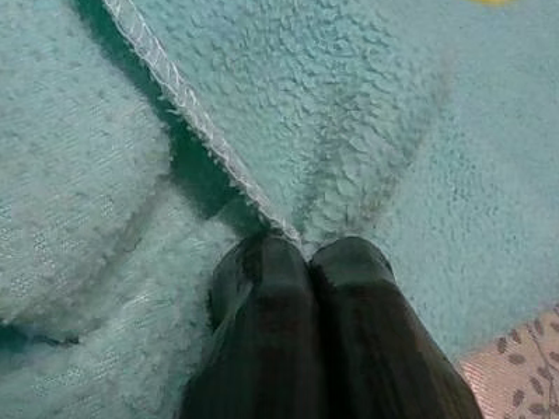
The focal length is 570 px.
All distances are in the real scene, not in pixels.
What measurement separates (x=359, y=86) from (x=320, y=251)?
34 millimetres

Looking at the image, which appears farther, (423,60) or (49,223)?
(423,60)

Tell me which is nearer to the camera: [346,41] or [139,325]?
[139,325]

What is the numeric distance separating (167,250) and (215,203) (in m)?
0.01

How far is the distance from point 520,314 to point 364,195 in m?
0.06

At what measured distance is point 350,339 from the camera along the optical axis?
6.7 cm

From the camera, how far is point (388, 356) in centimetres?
6.4

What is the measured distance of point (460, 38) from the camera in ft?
0.47

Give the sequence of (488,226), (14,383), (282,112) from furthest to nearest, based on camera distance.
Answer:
(488,226), (282,112), (14,383)

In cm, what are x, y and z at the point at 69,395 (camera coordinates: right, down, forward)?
(-2.9, 2.6, 7.8)

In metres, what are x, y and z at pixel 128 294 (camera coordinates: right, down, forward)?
(-0.024, 0.013, 0.088)

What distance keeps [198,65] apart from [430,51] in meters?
0.05

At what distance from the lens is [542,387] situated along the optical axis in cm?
13.0

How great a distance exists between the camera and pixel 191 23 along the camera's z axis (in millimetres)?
100

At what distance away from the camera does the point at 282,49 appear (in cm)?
10.6

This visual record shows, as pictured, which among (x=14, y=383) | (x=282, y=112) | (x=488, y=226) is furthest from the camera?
(x=488, y=226)

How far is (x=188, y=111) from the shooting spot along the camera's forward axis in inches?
3.76

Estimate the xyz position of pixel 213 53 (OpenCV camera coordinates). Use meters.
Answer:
(-0.012, -0.027, 0.101)

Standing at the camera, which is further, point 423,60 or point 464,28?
point 464,28

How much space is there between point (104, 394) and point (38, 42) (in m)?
0.05

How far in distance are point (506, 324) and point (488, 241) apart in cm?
2.0

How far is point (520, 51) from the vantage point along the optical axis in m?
0.17

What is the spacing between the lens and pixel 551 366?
13.3 cm
